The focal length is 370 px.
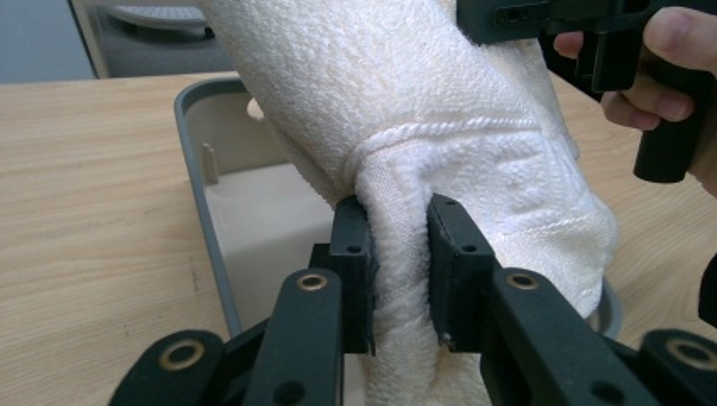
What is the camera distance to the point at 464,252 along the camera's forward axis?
76 mm

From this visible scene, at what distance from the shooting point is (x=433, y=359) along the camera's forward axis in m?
0.094

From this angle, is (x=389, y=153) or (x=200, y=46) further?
(x=200, y=46)

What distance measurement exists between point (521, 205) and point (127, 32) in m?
2.009

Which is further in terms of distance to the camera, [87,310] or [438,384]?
[87,310]

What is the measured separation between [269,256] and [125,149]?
0.581 feet

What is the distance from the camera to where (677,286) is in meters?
0.338

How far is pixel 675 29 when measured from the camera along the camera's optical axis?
14.0cm

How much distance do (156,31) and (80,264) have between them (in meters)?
1.826

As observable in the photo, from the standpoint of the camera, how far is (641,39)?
0.163 meters

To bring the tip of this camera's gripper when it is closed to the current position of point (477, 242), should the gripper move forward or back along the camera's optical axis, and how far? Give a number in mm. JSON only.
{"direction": "back", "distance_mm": 33}

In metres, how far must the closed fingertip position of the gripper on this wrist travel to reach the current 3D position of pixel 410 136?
0.029

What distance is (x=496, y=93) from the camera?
132mm

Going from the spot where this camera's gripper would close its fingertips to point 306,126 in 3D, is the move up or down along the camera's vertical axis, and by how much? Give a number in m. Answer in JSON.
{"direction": "up", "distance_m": 0.028}

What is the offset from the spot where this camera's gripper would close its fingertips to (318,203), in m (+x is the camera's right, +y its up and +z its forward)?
(-0.045, 0.007, 0.213)

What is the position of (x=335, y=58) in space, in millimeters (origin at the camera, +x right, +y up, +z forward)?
(-6, 38, 97)

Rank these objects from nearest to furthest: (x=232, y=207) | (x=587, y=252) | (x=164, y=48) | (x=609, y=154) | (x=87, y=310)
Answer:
(x=587, y=252) < (x=87, y=310) < (x=232, y=207) < (x=609, y=154) < (x=164, y=48)

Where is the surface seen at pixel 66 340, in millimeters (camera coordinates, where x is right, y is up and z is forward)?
(-173, -81, 215)

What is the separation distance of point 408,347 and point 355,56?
3.06 inches

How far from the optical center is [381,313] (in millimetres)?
91

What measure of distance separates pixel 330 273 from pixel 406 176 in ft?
0.114

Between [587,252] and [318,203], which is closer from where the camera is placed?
[587,252]

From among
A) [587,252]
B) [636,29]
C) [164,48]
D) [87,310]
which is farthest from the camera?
[164,48]

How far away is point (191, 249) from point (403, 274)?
22.8 centimetres

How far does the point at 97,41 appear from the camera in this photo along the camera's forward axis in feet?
3.902

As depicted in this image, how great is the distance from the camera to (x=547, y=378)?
5.0 centimetres

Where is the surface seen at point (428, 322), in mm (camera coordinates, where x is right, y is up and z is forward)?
(18, -30, 93)
